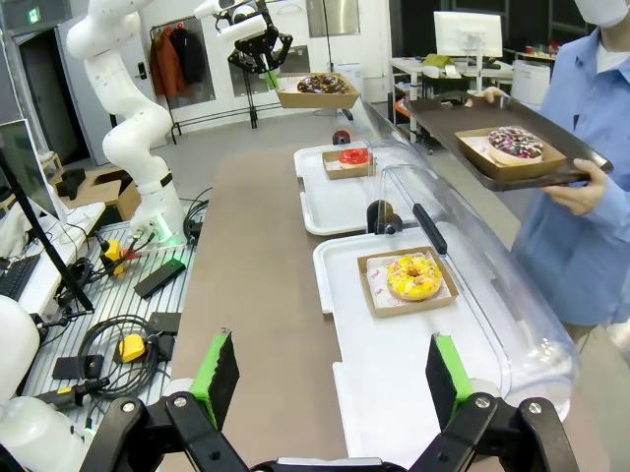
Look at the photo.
The real-world distance between the spot at pixel (545, 49) and the spot at pixel (230, 241) is approximately five hundred four centimetres.
Weighing the spot at pixel (242, 419) against the spot at pixel (326, 63) for camera distance, the nearer is the spot at pixel (242, 419).
Checking the spot at pixel (535, 27) against the spot at pixel (281, 160), the one with less depth is the spot at pixel (281, 160).
Comparing the spot at pixel (230, 241) and the spot at pixel (545, 49), the smaller distance from the camera belongs to the spot at pixel (230, 241).
The estimated depth of the spot at pixel (515, 376) from the camera is twenty-seven centimetres.
Between the spot at pixel (535, 27) and the spot at pixel (281, 160), the distance is four hundred fifty-four centimetres.
The direct distance between the spot at pixel (242, 419) and the spot at pixel (515, 376) works out to thirty-five centimetres.
